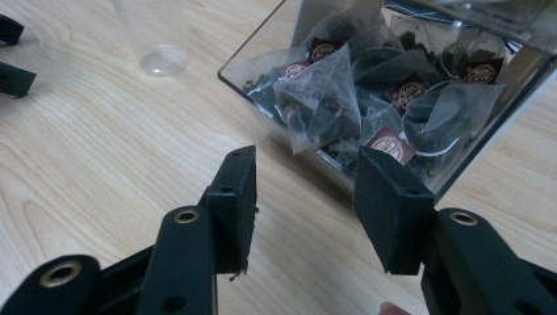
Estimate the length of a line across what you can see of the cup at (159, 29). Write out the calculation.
True span ≈ 5.4 cm
Opposite edges: (130, 43), (185, 18)
Apparent span = √((185 - 130)² + (43 - 18)²) = 60 px
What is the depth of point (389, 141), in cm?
14.1
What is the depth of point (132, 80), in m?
0.273
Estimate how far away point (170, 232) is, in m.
0.064
